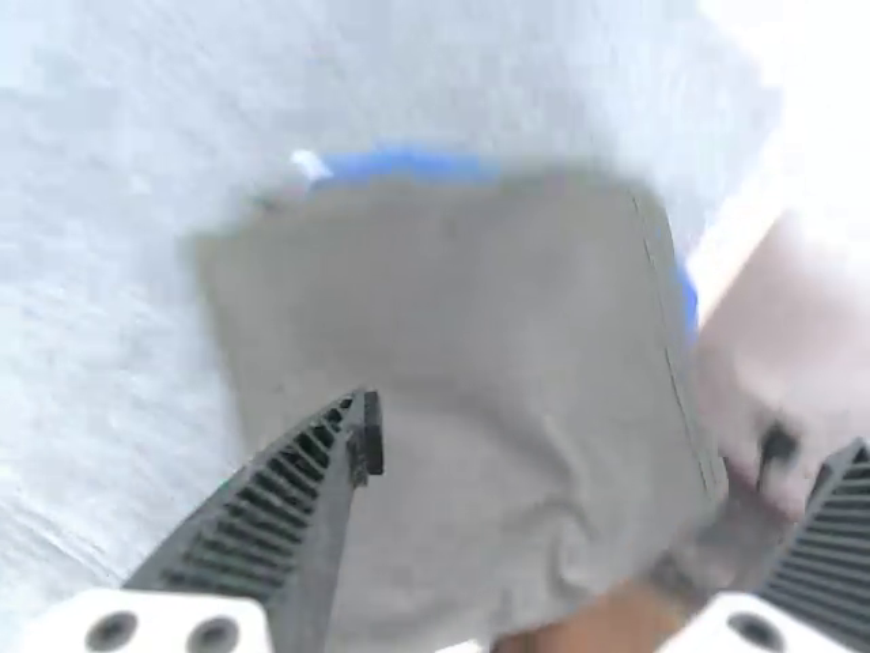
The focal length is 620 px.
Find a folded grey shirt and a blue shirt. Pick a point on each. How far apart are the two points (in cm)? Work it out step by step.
Folded grey shirt: at (461, 395), depth: about 29.4 cm
Blue shirt: at (394, 165), depth: about 30.3 cm
Offset in the image plane: about 11.6 cm
Depth offset = 30.3 - 29.4 = 0.9 cm
Straight-line distance = sqrt(offset in the image plane^2 + depth offset^2) = sqrt(11.6^2 + 0.9^2) = 11.6 cm
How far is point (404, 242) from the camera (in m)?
0.31
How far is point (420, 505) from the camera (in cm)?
28.8
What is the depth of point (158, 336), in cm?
29.0
